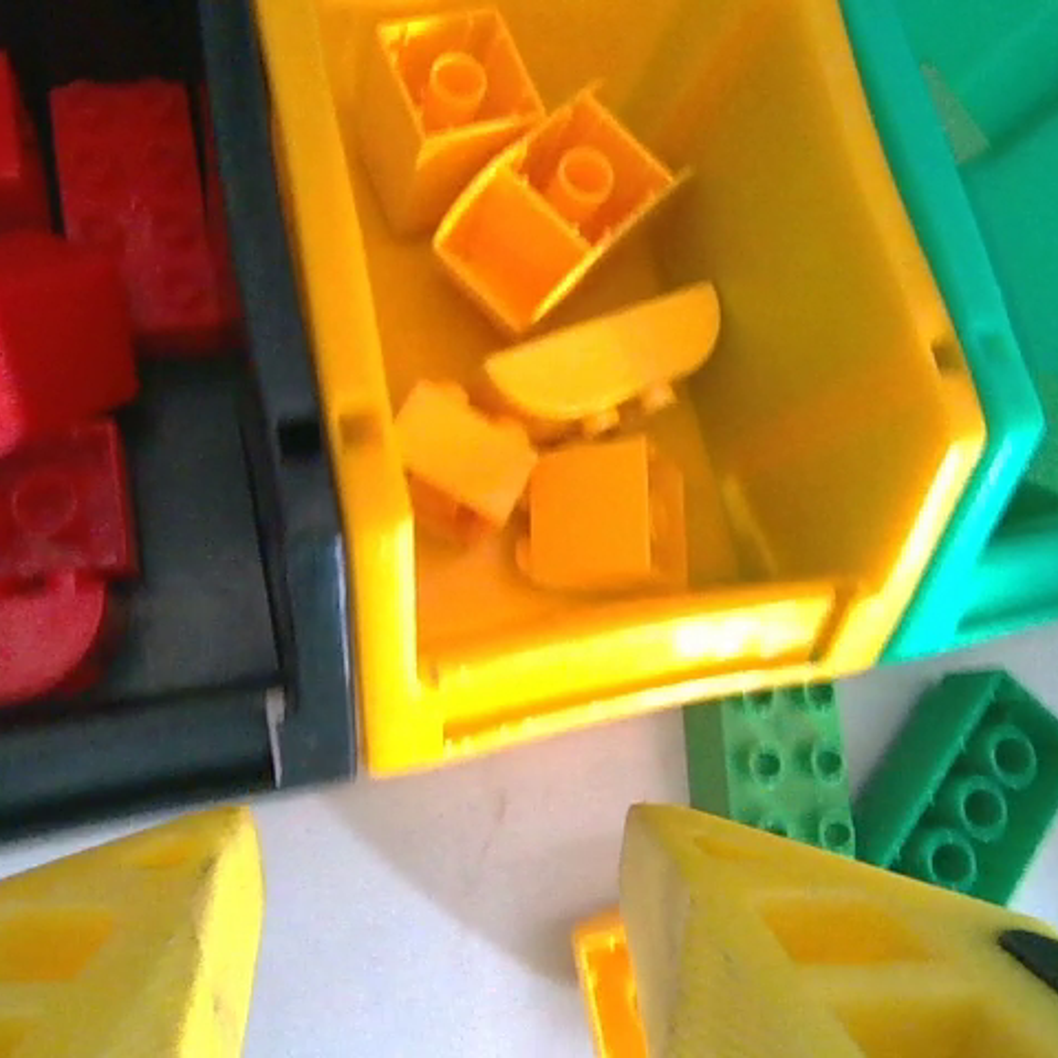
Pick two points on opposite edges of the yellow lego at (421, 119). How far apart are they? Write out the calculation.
Actual size ≈ 4.5 cm
Opposite edges: (361, 145), (527, 75)
Size in the image = √((527 − 361)² + (145 − 75)²) = 180 px
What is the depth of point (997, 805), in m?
0.207
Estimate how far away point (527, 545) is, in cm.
20.9
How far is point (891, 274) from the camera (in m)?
0.166
